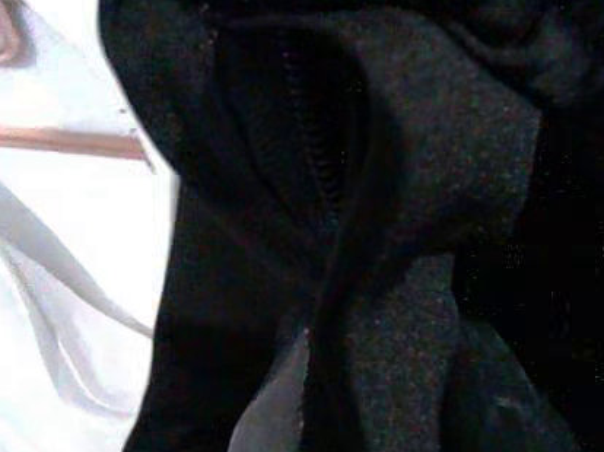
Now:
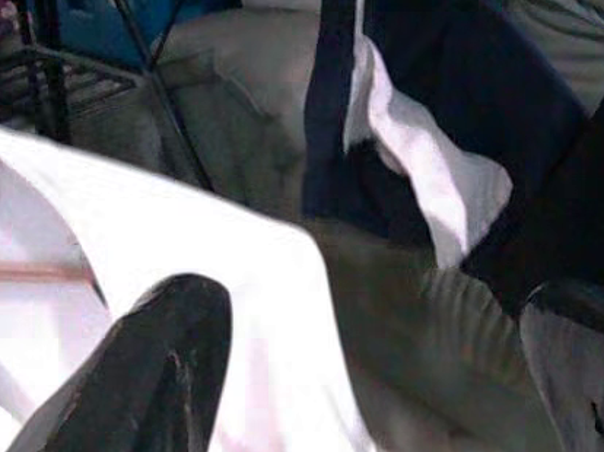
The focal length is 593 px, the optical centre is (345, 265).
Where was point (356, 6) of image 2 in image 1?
out of view
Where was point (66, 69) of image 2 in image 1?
out of view
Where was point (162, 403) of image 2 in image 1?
on the gripper
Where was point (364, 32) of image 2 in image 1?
out of view
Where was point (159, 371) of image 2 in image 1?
on the gripper
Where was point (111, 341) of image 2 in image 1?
on the gripper
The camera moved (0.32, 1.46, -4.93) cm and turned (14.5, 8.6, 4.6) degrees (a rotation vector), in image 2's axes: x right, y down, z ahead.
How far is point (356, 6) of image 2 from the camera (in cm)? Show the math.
Match in image 1: out of view, so can't triangulate
Depth by eye ≈ 44.1 cm
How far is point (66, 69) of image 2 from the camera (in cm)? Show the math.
Match in image 1: out of view, so can't triangulate
Depth by eye ≈ 97.1 cm
